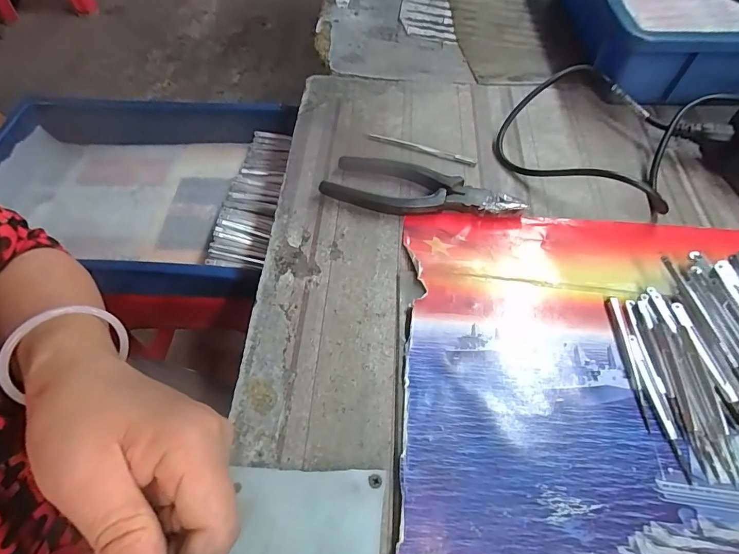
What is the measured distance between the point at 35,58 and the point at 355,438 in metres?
2.009

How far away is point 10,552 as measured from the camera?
225 mm

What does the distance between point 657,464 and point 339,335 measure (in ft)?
0.701

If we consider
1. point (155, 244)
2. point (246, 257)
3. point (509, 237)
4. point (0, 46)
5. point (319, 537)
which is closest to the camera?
point (319, 537)

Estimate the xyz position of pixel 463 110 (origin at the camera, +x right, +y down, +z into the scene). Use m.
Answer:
(0.097, -0.171, 0.421)

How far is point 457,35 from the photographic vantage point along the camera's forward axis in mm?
492

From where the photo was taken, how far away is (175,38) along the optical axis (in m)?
1.525

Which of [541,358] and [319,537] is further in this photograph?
[541,358]

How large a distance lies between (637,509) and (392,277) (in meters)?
0.208

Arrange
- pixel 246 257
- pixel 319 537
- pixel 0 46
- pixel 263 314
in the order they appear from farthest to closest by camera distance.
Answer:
1. pixel 0 46
2. pixel 246 257
3. pixel 263 314
4. pixel 319 537

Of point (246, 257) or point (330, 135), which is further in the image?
point (246, 257)

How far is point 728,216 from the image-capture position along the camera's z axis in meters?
0.353

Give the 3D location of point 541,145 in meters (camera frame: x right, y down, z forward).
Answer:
(0.167, -0.128, 0.396)

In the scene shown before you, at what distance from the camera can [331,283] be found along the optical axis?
1.022 feet

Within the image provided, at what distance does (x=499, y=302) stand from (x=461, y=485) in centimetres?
12.8

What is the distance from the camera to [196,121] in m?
0.585

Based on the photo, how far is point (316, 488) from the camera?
0.230 metres

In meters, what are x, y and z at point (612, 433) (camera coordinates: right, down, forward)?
(0.153, 0.098, 0.255)

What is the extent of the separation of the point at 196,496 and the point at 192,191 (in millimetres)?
490

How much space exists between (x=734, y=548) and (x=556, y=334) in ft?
0.479

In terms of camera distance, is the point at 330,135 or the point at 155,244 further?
the point at 155,244

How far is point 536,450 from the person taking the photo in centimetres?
25.0

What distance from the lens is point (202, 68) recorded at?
1441mm
